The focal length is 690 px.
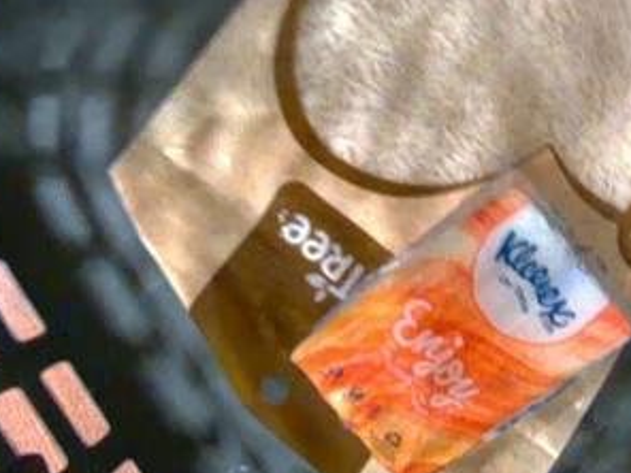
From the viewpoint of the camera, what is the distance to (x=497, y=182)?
186 millimetres

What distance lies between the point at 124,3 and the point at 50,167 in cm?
5.6

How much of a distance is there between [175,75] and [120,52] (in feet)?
0.064

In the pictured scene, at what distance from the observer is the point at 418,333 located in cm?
16.8

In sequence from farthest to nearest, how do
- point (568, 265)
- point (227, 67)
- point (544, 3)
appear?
point (227, 67) > point (544, 3) > point (568, 265)

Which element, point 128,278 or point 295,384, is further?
point 128,278

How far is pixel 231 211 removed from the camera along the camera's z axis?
8.20 inches

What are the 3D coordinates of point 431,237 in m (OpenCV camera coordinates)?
(0.029, 0.000, 0.169)

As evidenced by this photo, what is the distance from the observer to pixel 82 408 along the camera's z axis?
0.207 metres

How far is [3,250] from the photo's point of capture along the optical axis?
21.4cm

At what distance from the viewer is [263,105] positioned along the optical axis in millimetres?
207

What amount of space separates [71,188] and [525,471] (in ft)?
0.536

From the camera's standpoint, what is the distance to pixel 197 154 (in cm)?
21.1

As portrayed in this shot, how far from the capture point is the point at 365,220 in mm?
198

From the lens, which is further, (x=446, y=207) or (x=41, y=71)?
(x=41, y=71)

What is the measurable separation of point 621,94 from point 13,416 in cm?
18.1

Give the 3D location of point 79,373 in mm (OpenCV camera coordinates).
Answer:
(-70, 41, 214)

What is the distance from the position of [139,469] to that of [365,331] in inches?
3.51

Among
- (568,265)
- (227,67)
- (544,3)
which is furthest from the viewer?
(227,67)

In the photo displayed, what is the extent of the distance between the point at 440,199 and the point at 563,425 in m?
0.074

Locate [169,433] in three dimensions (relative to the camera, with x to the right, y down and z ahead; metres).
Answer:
(-0.046, 0.063, 0.225)

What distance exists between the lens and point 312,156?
0.665 feet
